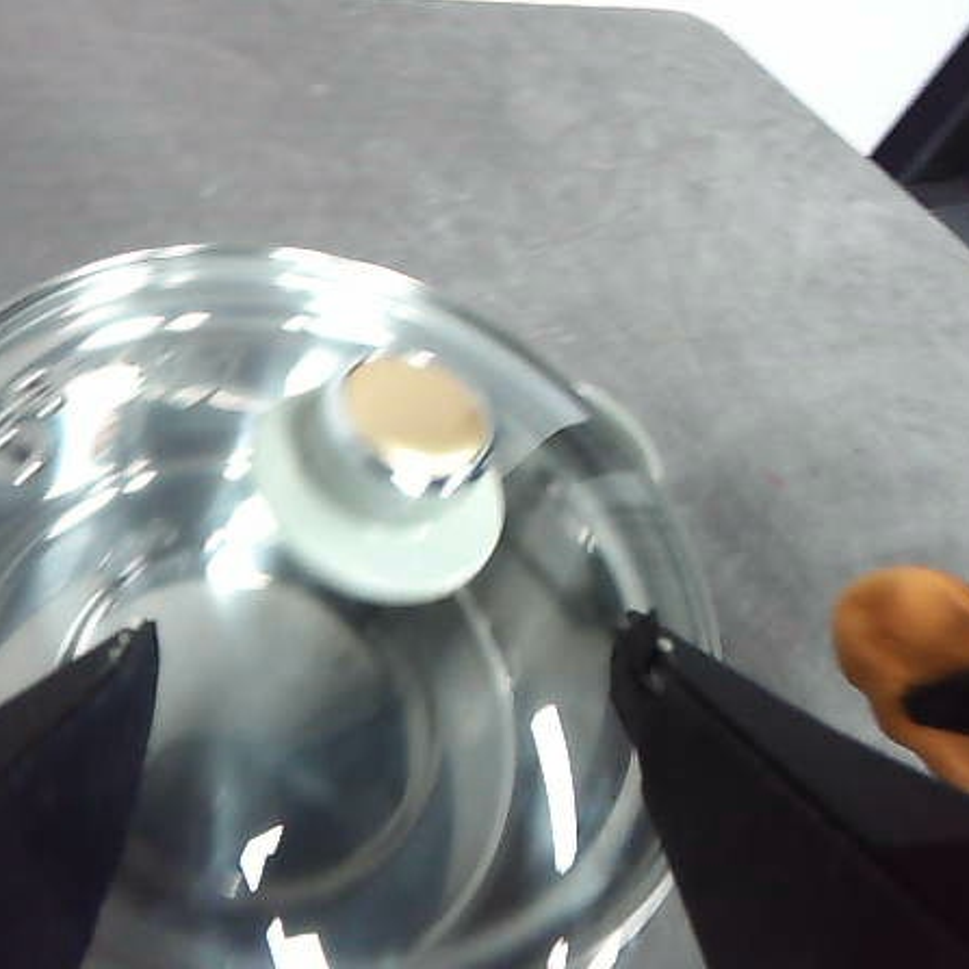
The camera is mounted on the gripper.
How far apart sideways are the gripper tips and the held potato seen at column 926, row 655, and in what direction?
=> That's 138 millimeters right.
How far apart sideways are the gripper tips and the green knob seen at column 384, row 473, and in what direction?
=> That's 1 millimeter left.
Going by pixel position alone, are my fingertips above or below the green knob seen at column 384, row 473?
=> In the image, the fingertips are below the green knob seen at column 384, row 473.
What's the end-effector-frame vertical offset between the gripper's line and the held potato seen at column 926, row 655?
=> 67 millimeters down relative to the gripper axis.
